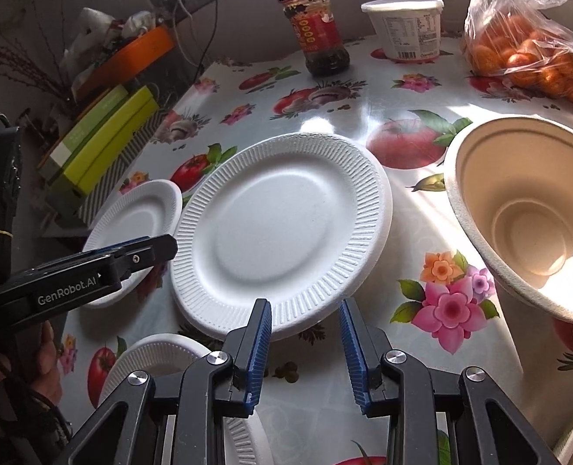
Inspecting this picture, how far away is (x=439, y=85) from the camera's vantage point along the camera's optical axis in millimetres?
231

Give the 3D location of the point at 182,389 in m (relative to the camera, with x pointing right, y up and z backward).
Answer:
(-0.030, -0.044, -0.063)

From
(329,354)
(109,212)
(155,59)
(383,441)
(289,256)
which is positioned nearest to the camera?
(383,441)

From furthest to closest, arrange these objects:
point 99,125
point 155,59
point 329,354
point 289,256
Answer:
point 155,59 → point 99,125 → point 289,256 → point 329,354

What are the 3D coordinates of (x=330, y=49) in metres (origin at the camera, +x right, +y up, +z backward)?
(0.056, 0.251, -0.301)

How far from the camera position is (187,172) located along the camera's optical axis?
1.024ft

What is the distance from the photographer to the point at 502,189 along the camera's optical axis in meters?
0.123

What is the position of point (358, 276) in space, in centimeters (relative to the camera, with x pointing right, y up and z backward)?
(3.7, -2.3, -13.3)

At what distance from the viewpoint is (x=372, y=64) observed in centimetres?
31.3

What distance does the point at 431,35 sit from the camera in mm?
244

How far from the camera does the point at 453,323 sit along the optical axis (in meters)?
0.112

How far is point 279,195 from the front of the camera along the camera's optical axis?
8.33 inches

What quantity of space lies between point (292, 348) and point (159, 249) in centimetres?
10.9

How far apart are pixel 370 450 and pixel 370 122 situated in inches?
9.97

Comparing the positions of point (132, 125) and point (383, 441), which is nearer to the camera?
point (383, 441)

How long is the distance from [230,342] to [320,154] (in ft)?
0.527

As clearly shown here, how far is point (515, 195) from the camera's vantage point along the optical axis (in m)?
0.122

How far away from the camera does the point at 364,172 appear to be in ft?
0.563

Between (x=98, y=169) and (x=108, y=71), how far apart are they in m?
0.256

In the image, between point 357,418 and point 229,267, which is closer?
point 357,418

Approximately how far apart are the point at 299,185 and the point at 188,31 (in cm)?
60.7
